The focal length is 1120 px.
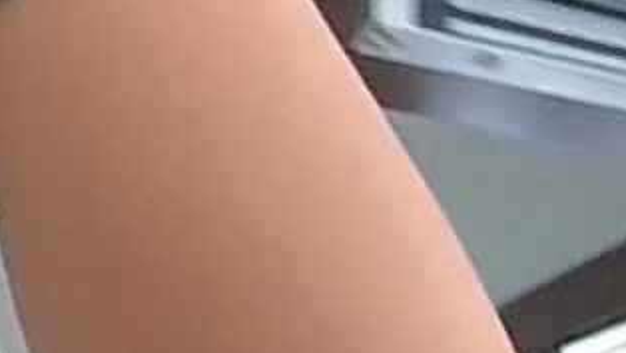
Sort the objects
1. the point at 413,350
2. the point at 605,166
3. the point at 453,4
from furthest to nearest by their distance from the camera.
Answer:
the point at 605,166 > the point at 453,4 > the point at 413,350

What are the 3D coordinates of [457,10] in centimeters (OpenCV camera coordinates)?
(5.7, -6.5, 43.7)

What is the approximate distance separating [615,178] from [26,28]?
0.910 meters

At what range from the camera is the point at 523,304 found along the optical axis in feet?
3.771

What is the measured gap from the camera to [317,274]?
0.198 metres

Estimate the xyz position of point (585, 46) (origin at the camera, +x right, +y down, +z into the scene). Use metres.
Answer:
(0.113, -0.054, 0.454)

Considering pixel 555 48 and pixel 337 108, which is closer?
pixel 337 108

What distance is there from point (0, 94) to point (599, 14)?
0.314m

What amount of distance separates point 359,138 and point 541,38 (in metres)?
0.261

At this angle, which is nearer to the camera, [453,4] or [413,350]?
[413,350]

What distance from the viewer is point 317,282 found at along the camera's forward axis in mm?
198

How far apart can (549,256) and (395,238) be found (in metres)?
0.948

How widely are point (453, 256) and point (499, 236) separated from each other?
3.264ft

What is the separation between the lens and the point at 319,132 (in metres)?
0.203

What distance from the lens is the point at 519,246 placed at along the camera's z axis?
3.781ft

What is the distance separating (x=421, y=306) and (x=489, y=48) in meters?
0.255

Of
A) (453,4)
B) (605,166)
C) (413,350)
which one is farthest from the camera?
(605,166)

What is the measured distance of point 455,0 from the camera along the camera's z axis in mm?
439

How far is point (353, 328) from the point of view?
7.71 inches

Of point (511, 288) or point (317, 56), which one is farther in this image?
point (511, 288)

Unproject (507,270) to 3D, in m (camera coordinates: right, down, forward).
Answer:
(0.205, 0.099, 1.164)

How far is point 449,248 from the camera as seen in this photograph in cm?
19.9

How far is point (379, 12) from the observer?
42.0cm
